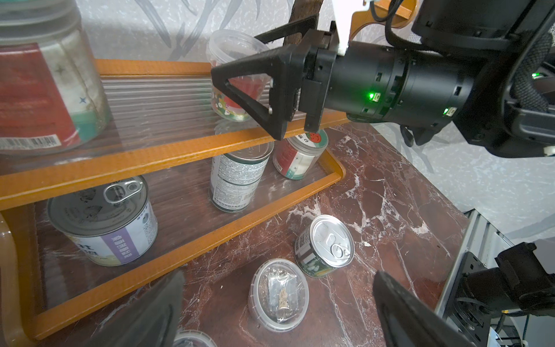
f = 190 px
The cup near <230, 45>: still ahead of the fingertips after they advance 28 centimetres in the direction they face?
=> no
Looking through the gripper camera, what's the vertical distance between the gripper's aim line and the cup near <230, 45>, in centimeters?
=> up by 10.6 centimetres
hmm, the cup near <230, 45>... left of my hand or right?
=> left
